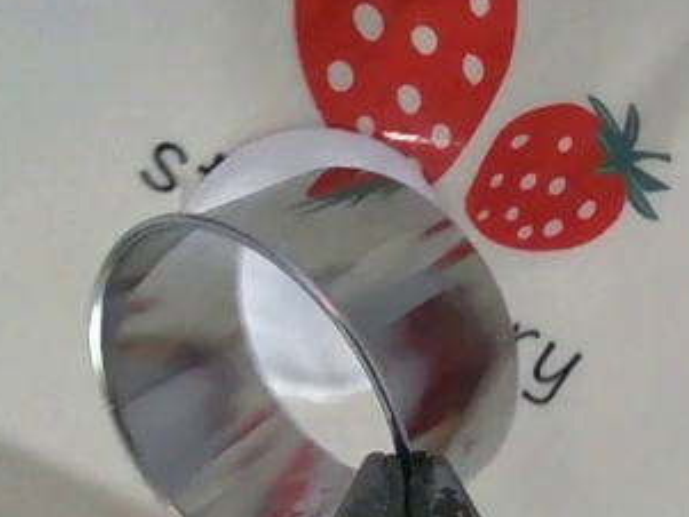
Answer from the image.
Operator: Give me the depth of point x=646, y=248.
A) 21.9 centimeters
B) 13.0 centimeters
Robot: A)
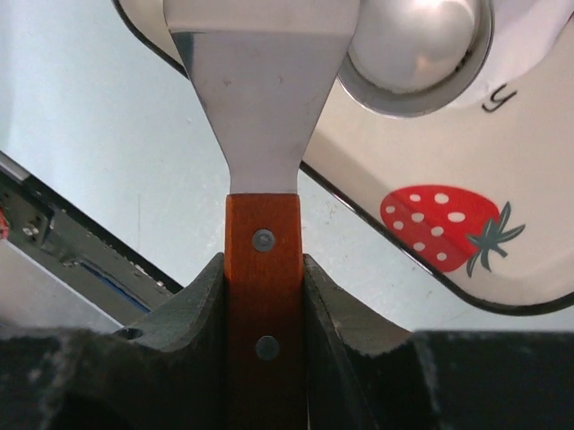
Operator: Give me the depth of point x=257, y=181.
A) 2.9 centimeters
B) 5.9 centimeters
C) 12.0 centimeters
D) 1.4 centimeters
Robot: C)
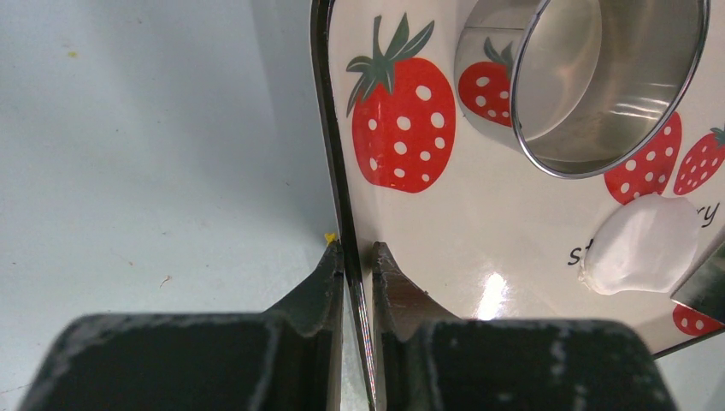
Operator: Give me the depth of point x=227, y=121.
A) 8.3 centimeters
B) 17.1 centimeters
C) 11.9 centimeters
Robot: C)
